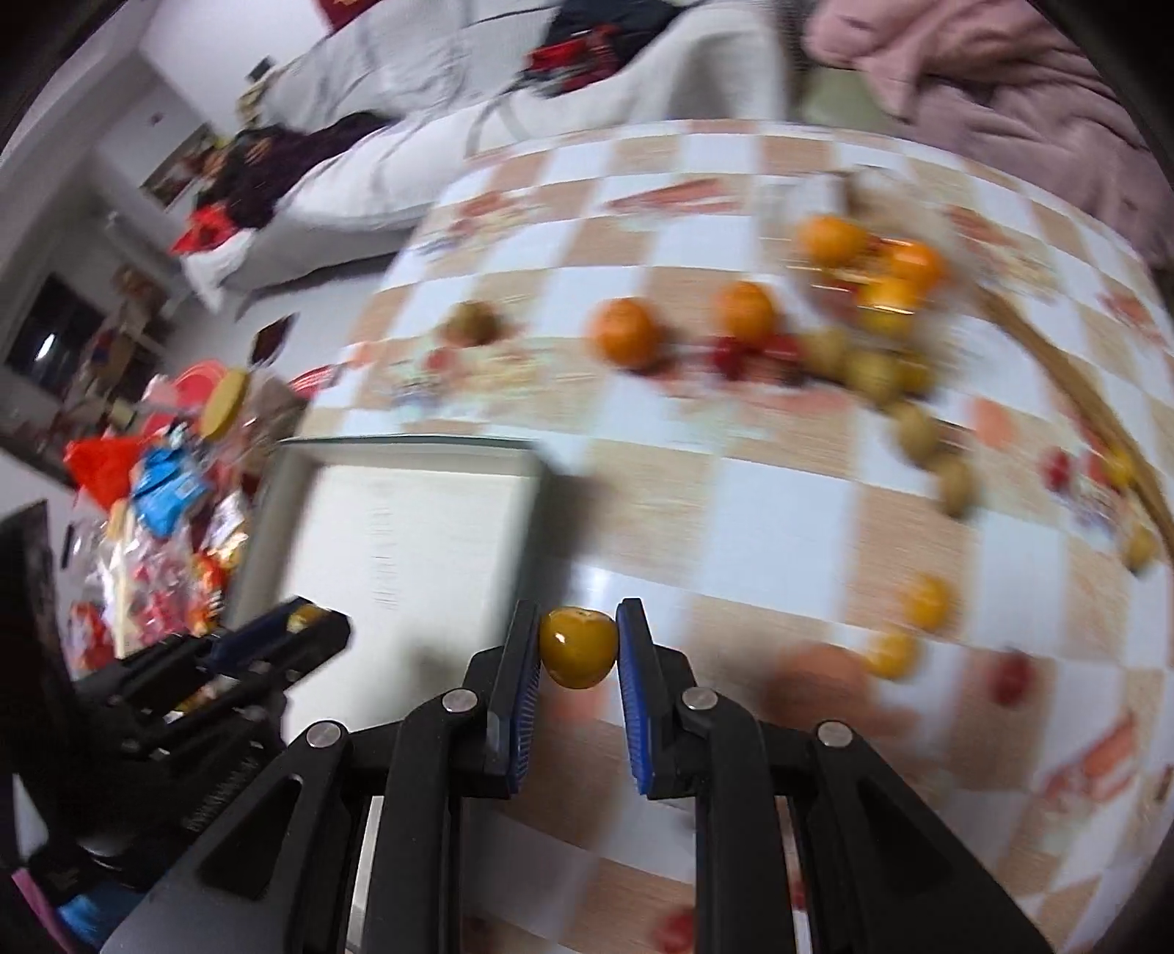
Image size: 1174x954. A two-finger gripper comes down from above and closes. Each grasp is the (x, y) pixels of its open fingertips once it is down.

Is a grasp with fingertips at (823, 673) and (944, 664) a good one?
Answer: Yes

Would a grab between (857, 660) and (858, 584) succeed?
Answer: No

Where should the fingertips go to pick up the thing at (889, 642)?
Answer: [[845, 611], [921, 701]]

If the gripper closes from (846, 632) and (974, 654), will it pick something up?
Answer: No

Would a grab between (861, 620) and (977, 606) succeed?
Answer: No

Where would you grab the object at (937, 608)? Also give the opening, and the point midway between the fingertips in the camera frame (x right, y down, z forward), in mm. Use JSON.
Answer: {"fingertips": [[886, 586], [958, 616]], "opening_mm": 40, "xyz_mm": [144, 42, 143]}

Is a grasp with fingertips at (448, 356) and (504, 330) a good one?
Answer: No

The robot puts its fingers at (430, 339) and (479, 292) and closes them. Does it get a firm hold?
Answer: No

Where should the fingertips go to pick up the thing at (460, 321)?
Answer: [[448, 342], [501, 316]]

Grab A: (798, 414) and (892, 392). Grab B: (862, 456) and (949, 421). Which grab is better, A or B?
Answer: B

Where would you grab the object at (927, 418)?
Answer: [[856, 448], [957, 433]]

